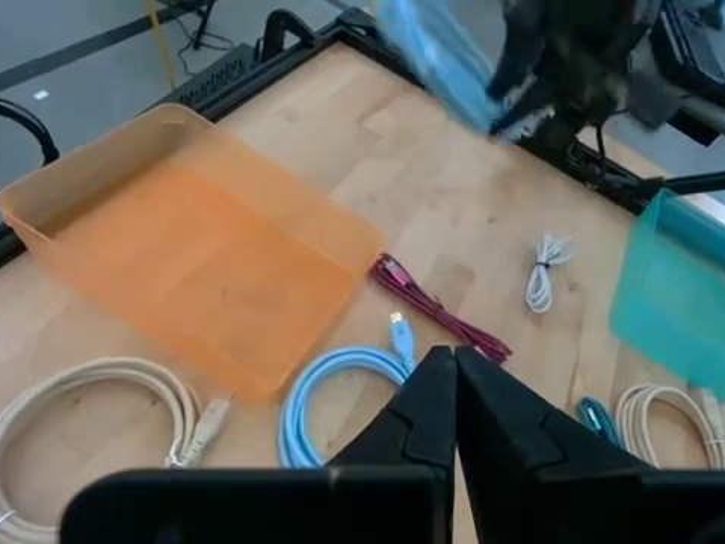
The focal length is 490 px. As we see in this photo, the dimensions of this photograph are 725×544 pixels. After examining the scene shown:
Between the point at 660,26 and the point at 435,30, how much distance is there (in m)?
0.988

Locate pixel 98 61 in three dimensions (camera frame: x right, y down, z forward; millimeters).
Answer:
(-967, -777, 1882)

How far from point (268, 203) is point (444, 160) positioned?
27.1 cm

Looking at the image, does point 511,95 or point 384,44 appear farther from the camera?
point 384,44

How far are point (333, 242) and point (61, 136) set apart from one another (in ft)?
4.918

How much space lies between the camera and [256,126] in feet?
1.975

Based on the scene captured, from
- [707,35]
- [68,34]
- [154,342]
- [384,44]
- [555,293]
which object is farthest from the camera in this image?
[68,34]

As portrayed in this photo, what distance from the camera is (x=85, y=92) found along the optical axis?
176.2cm

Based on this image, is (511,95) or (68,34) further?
(68,34)

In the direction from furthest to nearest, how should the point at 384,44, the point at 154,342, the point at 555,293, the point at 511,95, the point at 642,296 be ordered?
the point at 384,44 > the point at 555,293 > the point at 642,296 > the point at 154,342 > the point at 511,95

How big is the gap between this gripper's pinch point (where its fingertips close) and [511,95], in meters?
0.289

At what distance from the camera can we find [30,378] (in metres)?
0.377

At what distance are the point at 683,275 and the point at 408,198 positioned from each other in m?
0.416

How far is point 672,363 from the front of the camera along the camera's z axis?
0.535 m

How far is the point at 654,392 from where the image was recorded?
481mm

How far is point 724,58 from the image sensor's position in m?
1.051

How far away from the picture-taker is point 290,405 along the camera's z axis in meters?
0.393

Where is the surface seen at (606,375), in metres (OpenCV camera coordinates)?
(0.269, 0.114, 0.516)

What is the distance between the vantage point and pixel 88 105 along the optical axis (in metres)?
1.733

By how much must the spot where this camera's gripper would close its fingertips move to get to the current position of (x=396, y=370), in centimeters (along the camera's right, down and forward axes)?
(1.2, 6.9, 33.0)

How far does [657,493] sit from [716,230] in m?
0.802

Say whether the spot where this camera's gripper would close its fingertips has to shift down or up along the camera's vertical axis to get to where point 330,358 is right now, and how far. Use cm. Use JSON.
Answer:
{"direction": "down", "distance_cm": 5.5}

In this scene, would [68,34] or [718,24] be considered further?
[68,34]

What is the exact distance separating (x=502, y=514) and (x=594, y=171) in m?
0.759

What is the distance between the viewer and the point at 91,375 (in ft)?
1.216

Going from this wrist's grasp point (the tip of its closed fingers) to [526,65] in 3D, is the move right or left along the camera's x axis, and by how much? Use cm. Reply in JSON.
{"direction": "right", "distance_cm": 9.5}

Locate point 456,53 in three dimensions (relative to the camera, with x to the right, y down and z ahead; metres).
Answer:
(0.065, -0.149, 0.331)
